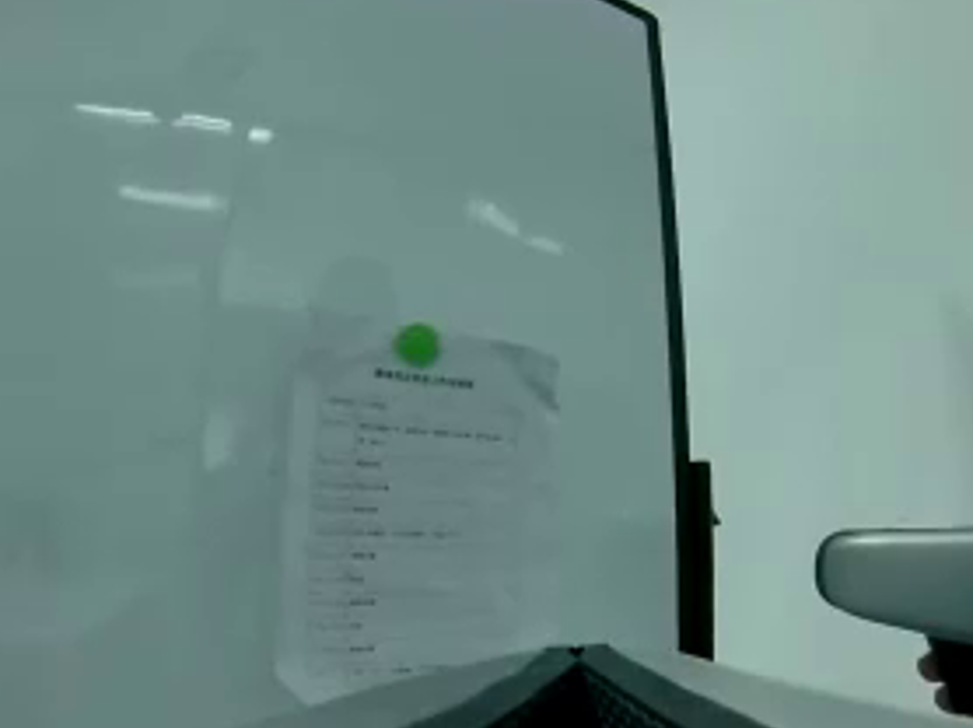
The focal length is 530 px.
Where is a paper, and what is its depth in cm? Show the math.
Pixel: (414, 512)
Endpoints: (285, 511), (554, 511)
Apparent size = 554 - 285 = 269 px
True size: about 21.0 cm
Depth = focal length * true size / apparent size = 530 * 21.0 / 269 = 41.4 cm
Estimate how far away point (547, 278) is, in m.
0.472
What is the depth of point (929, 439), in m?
0.700
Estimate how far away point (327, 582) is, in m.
0.342
